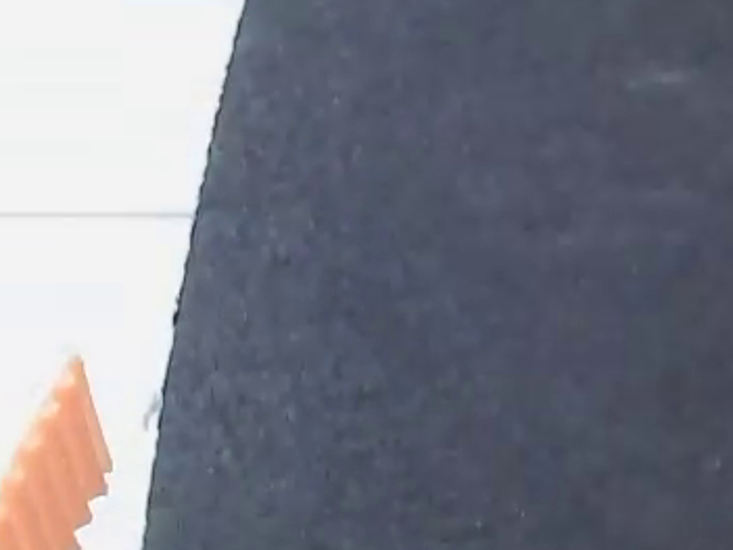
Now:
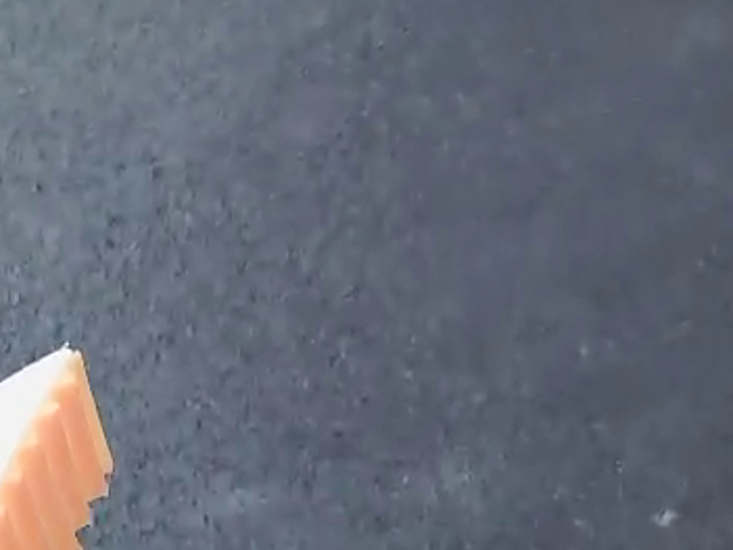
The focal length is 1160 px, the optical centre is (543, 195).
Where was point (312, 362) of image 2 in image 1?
[725, 5]
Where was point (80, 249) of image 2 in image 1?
out of view
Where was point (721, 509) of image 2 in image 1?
out of view
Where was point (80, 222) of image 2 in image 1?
out of view
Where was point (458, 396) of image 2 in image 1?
out of view
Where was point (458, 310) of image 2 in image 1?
out of view
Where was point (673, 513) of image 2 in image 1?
out of view
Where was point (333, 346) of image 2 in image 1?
out of view
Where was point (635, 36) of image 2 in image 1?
out of view
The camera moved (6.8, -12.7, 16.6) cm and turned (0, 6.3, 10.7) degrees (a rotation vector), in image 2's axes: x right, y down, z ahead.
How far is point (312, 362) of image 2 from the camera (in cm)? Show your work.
Match in image 1: (725, 5)
Lens distortion: small
With the camera's turn undone = (725, 5) rotated by (0, -6.3, -10.7) degrees = (559, -12)
Disparity in y = -12 - 362 = -374 px
Pixels from centre = -12 - 195 = -207 px
Depth = (focal length * move down - pixels from centre * move ahead) / disparity = (1160 * (-12.7) - (-207) * 16.6) / (-374) = (-14732 - (-3436.2)) / (-374) = -11295.8 / (-374) = 30.2 cm
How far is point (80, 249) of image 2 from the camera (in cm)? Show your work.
Match in image 1: out of view, so can't triangulate
Depth ~ 31.6 cm
